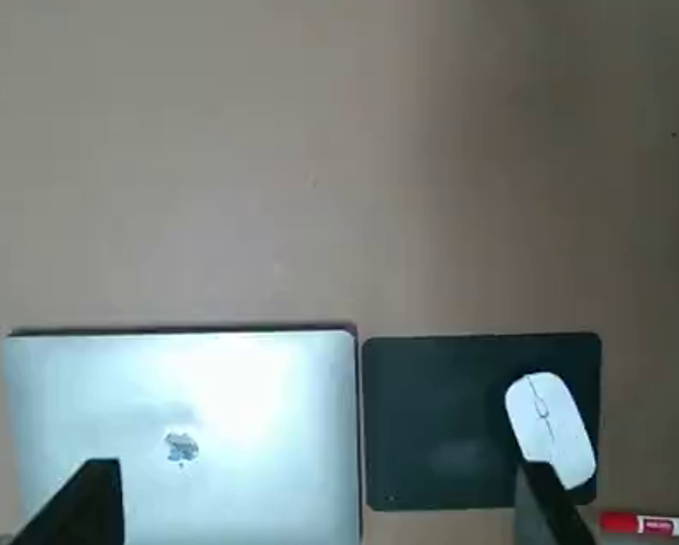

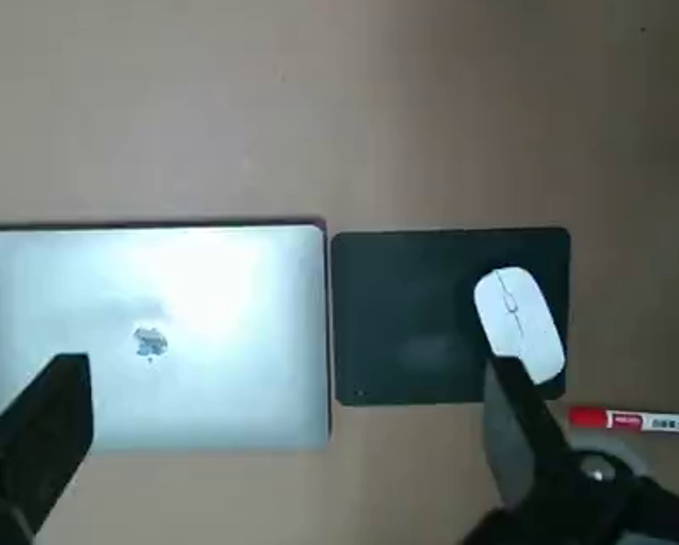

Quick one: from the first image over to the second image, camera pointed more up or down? down
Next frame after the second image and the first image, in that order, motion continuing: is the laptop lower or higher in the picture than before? lower
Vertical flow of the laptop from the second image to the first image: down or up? down
